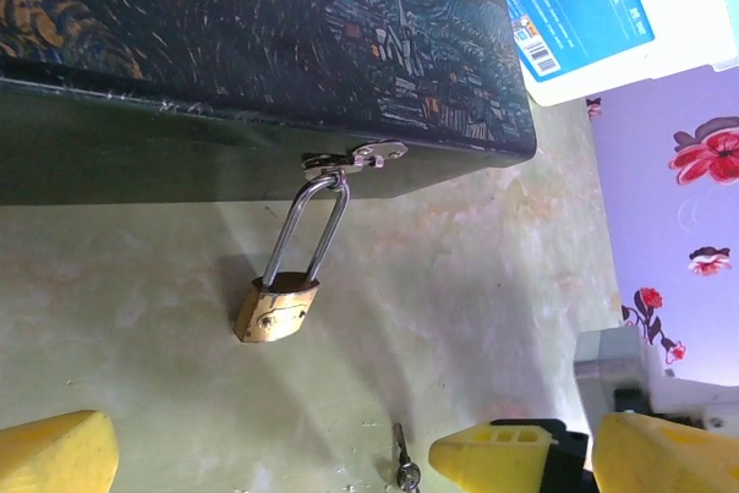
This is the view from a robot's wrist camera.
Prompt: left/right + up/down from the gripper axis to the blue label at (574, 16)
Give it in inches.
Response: Go 7 inches right and 2 inches up.

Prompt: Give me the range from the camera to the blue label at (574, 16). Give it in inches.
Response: 15 inches, roughly.

